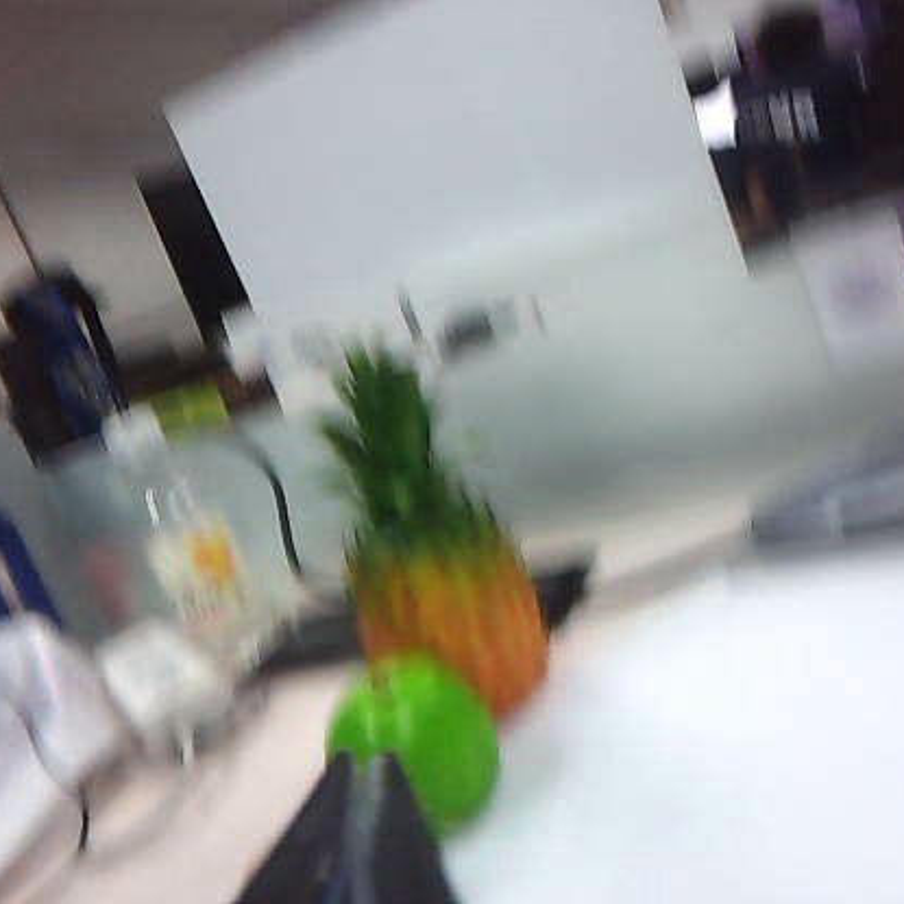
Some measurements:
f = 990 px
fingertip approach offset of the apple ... 0.229 m
